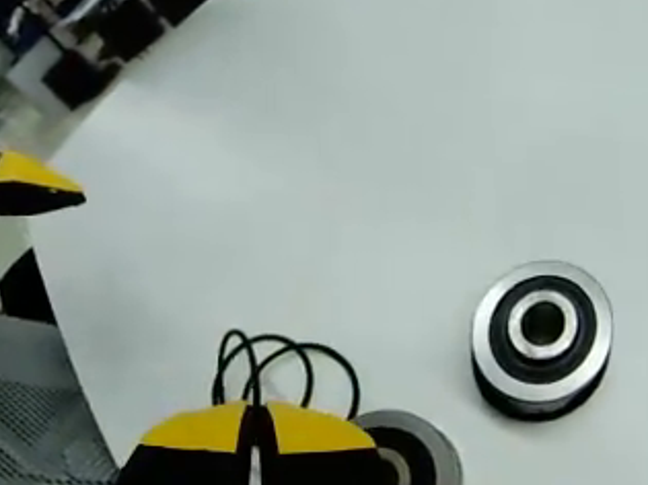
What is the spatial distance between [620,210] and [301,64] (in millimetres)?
223

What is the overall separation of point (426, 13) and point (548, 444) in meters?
0.248

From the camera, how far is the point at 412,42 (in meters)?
0.237

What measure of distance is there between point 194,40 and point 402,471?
453mm

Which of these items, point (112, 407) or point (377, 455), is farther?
point (112, 407)

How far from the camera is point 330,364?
152 mm

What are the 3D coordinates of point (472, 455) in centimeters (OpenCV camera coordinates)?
(4.5, 6.3, 11.4)

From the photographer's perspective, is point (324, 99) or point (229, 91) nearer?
point (324, 99)

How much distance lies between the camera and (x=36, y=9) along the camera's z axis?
102.08 inches

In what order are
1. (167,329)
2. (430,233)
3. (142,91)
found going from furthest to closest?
1. (142,91)
2. (167,329)
3. (430,233)

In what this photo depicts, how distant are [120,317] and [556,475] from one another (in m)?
0.214

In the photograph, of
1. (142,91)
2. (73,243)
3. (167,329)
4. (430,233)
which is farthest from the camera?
(142,91)

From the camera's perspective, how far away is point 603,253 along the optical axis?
126 millimetres

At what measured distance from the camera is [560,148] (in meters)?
0.154

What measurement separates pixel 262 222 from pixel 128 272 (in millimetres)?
92

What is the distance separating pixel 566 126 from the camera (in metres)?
0.158

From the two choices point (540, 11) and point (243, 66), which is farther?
point (243, 66)

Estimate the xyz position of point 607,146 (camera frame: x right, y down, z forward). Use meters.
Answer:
(0.114, -0.033, 0.144)

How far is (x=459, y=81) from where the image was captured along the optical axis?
0.201 m

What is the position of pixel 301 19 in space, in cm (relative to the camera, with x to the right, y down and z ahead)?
(-1.4, -18.2, 32.4)

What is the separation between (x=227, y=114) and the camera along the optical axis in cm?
28.7

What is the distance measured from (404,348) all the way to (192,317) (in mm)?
101

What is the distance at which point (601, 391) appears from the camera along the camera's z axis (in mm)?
105
